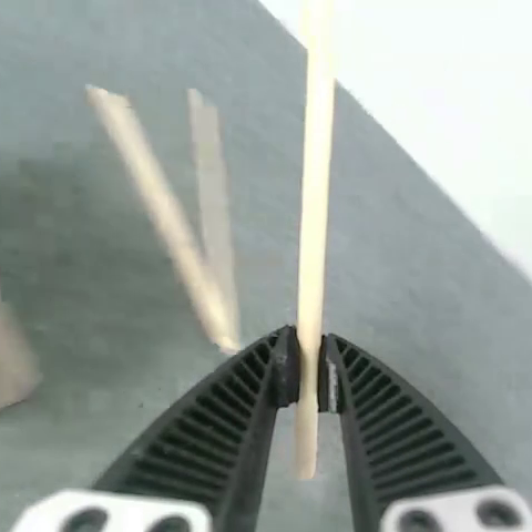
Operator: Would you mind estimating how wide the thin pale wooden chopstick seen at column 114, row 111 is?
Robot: From the image, the width of the thin pale wooden chopstick seen at column 114, row 111 is estimated at 0.9 inches.
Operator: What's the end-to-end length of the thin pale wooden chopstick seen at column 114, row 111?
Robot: The overall length of the thin pale wooden chopstick seen at column 114, row 111 works out to 7.9 inches.
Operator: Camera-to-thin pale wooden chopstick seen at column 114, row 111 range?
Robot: From the lens, the thin pale wooden chopstick seen at column 114, row 111 is about 14.7 inches away.
